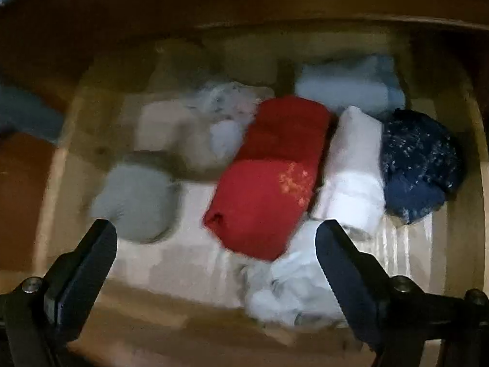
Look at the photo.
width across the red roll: 6.0 centimetres
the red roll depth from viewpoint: 19.3 centimetres
